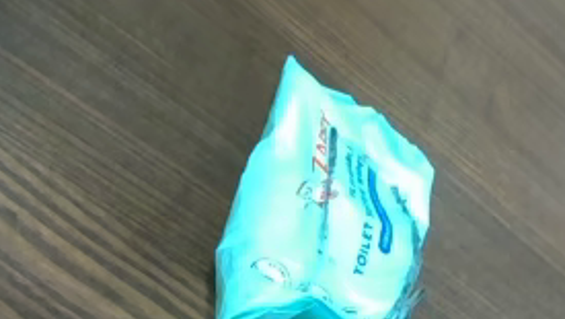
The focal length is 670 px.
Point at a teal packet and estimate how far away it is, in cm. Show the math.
Position in the image: (317, 256)
Opposite edges: (233, 208), (418, 270)
Span in the image = sqrt((418 - 233)^2 + (270 - 208)^2) = 195 px
Physical span: about 6.6 cm
Distance from the camera = focal length * physical span / span in the image = 670 * 6.6 / 195 = 22.7 cm
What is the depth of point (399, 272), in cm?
21.7
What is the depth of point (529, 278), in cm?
31.6
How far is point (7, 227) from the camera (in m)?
0.196
